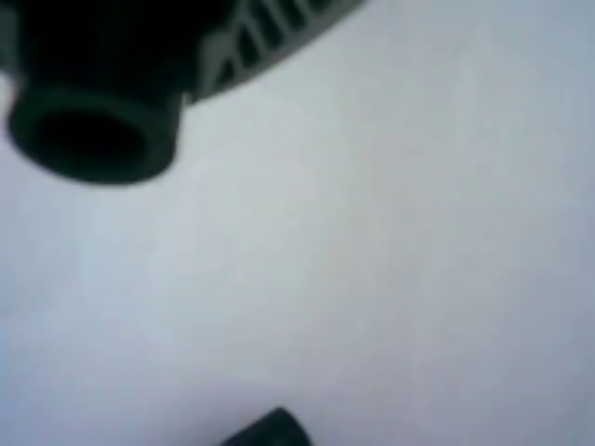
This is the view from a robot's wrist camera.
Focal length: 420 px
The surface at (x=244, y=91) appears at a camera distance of 23 centimetres.
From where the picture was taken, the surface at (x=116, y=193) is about 25 centimetres away.
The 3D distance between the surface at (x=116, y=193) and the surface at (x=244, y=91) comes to 10 centimetres.
